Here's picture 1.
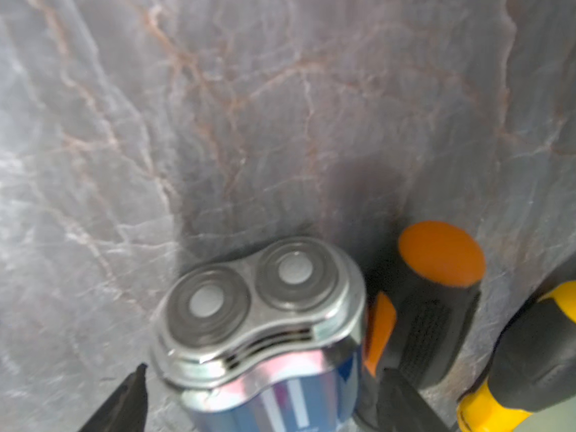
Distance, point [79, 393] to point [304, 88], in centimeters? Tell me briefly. 11.8 cm or so.
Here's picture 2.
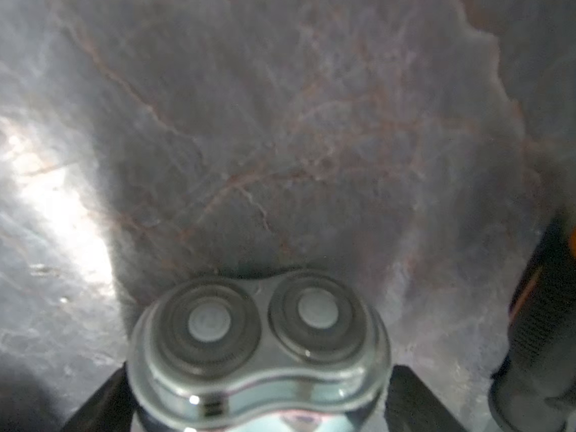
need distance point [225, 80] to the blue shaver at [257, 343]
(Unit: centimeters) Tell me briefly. About 5.0 cm, straight-line.
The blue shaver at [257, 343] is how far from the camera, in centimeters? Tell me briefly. About 7.2 cm.
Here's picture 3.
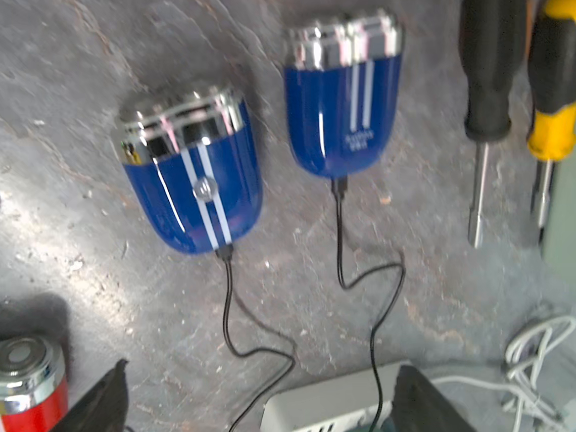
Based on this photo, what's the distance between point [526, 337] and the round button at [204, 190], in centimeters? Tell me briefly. Somewhere around 46.5 cm.
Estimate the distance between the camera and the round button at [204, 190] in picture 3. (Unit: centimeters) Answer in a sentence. The depth is 13.7 cm.
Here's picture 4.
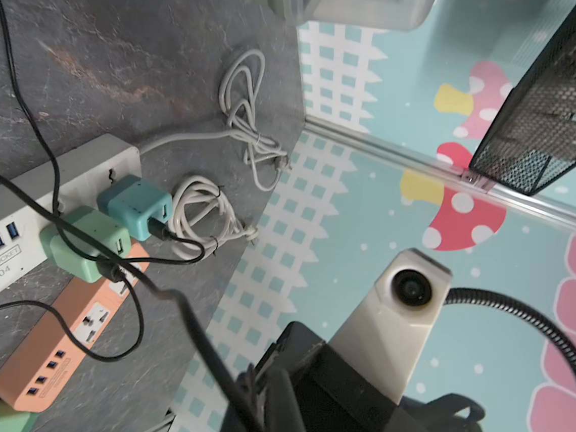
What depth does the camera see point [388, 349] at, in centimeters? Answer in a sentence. I'd say 21.4 cm.
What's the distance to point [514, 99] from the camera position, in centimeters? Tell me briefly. Looks like 42.4 cm.
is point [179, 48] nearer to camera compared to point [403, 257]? No
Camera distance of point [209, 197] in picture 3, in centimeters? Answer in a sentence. That's 14.0 cm.
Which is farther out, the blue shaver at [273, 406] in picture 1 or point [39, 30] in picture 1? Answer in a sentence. That would be the blue shaver at [273, 406] in picture 1.
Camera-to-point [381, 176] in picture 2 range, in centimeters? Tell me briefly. 8.1 cm.
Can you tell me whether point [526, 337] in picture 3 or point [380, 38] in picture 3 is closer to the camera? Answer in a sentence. Point [380, 38] in picture 3 is closest.
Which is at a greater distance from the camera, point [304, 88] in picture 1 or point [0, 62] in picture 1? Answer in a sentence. Point [304, 88] in picture 1 sits farther back.
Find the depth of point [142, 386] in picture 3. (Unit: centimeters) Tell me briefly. About 21.7 cm from the camera.
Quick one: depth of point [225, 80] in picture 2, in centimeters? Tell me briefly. Roughly 6.0 cm from the viewpoint.
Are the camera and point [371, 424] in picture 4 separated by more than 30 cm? No
